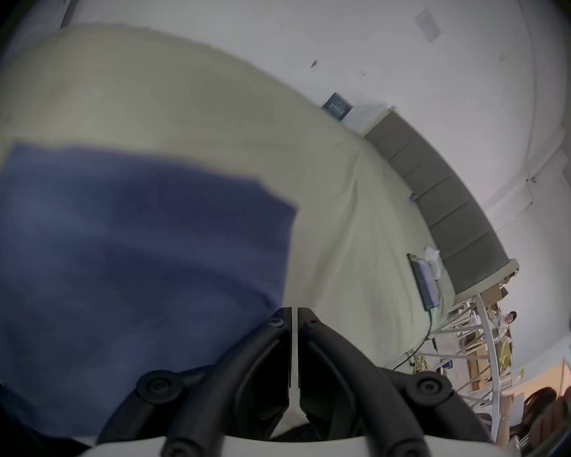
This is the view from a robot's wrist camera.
The surface at [383, 288] and the surface at [427, 101] sit about 62.9 inches from each other.
The camera sees the surface at [383, 288] at a depth of 11.0 inches.
From where the picture was taken, the surface at [358, 279] is about 10.1 inches away.
From where the picture was taken, the surface at [427, 101] is about 38.1 inches away.
The surface at [416, 290] has a depth from the camera of 14.3 inches.
